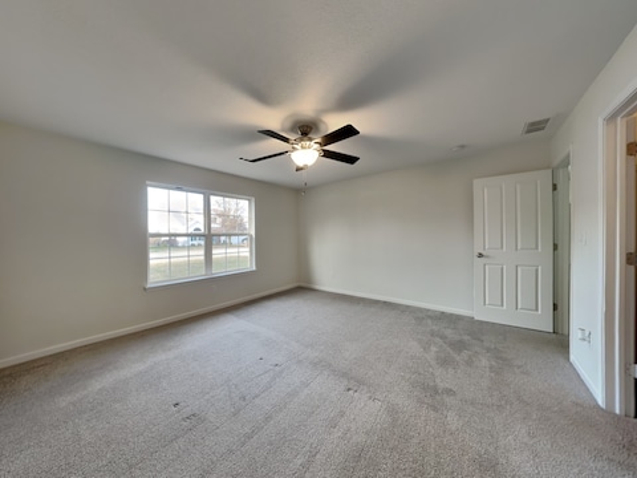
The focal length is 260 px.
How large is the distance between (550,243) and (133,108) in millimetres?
4660

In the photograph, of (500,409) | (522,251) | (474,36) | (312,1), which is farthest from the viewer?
(522,251)

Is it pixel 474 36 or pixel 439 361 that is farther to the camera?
pixel 439 361

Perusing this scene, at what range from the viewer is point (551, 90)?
220cm

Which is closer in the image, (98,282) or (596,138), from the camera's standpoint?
(596,138)

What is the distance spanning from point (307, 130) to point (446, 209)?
268 centimetres

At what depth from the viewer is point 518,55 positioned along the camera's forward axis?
1737 millimetres

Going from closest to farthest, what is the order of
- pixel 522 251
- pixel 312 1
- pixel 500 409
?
pixel 312 1, pixel 500 409, pixel 522 251

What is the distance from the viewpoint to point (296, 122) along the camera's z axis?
2.43 metres

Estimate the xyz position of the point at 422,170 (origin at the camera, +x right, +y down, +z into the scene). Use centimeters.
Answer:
(161, -109, 428)

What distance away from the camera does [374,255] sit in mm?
4821

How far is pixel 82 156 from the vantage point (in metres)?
2.65

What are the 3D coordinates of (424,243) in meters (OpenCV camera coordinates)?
(1.65, 0.07, 4.33)

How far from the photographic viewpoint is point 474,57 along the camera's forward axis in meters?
1.72

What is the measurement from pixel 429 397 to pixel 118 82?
3.25 metres

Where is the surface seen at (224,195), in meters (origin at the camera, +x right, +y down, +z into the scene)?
(-1.66, -0.74, 4.28)

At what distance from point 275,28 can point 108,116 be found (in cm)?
187

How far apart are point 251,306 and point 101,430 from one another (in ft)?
9.10

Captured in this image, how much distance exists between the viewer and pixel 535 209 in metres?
3.40

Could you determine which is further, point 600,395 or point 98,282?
point 98,282

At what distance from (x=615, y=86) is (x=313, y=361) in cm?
299

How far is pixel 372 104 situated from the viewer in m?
2.20

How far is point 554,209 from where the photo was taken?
334 centimetres
